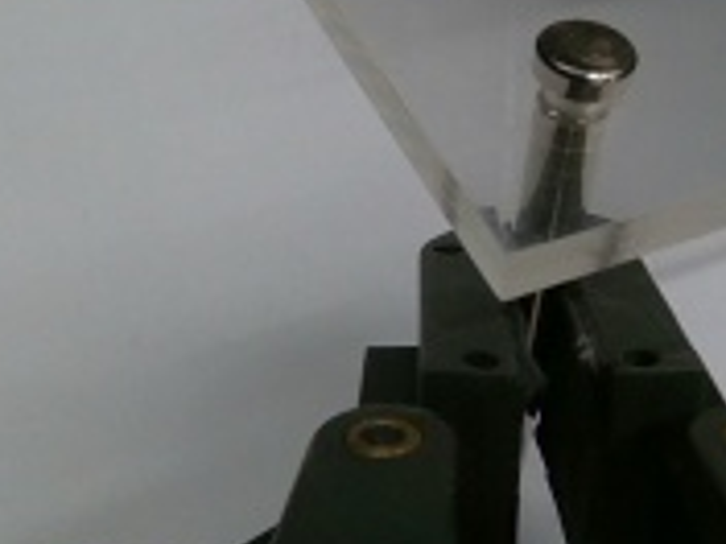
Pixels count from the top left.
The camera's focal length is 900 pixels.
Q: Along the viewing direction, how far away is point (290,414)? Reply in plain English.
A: That's 0.124 meters.
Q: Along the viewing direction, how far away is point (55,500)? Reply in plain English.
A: Its depth is about 0.116 meters.
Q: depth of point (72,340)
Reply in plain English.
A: Approximately 0.128 meters.
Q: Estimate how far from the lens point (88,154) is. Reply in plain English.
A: That's 0.145 meters.
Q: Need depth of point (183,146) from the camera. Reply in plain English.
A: Point (183,146) sits about 0.148 meters away.
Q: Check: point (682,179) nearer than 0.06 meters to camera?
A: No.
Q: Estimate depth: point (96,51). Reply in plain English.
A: 0.157 meters from the camera.
